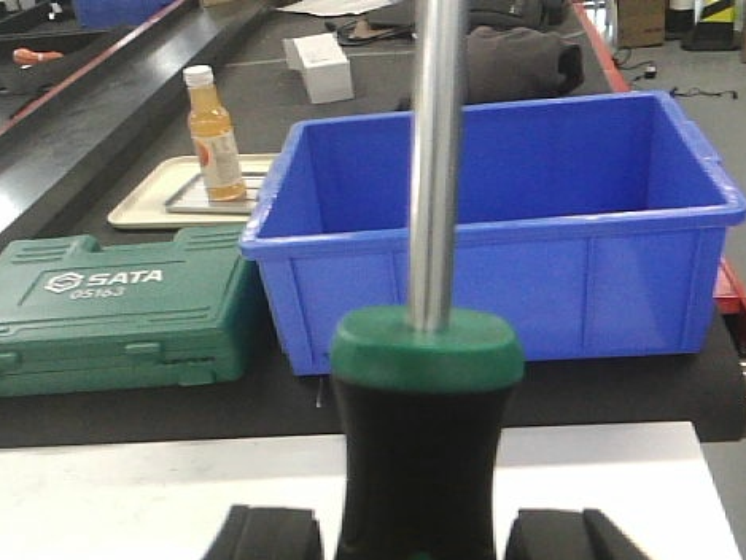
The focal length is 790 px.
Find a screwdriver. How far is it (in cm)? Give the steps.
Pixel: (425, 369)
Opposite edges: (332, 380), (515, 384)
Apparent size = √((515 - 332)² + (384 - 380)²) = 183 px
Actual size ≈ 2.3 cm
Distance = focal length · actual size / apparent size = 790 · 2.3 / 183 = 9.9 cm
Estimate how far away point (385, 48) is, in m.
1.980
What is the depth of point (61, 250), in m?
1.013
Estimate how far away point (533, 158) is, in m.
1.040
